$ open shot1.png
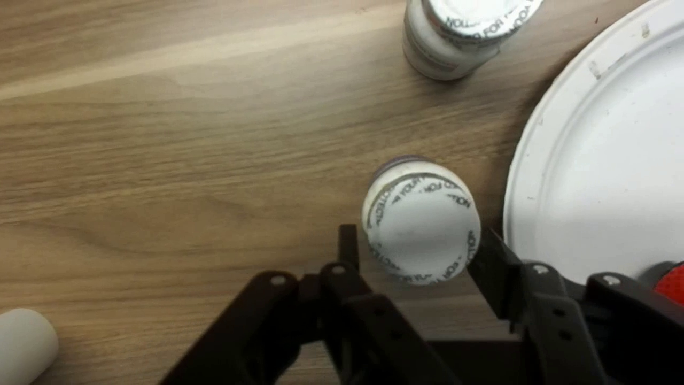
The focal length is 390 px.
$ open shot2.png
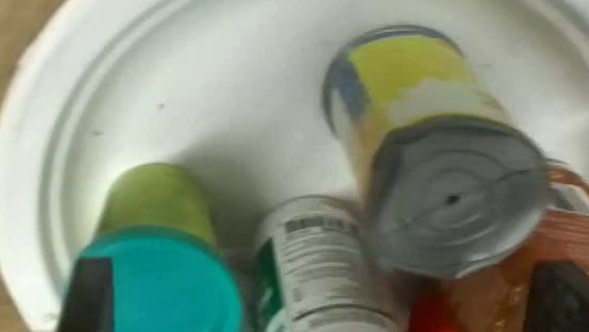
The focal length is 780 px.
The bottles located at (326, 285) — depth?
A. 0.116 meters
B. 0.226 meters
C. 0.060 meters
B
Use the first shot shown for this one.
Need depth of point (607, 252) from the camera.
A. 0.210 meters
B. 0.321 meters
A
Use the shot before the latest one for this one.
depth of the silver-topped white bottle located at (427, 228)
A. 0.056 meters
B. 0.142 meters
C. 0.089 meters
B
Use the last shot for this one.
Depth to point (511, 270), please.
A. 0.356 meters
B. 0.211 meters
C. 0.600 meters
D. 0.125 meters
B
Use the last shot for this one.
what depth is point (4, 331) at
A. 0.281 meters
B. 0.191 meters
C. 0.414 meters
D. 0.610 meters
A
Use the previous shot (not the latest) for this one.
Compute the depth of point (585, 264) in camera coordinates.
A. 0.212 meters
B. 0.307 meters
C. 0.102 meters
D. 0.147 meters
A
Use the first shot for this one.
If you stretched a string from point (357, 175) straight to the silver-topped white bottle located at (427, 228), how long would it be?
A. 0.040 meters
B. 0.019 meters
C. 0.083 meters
C
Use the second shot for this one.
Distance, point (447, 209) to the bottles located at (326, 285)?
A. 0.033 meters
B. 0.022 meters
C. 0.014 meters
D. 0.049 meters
D
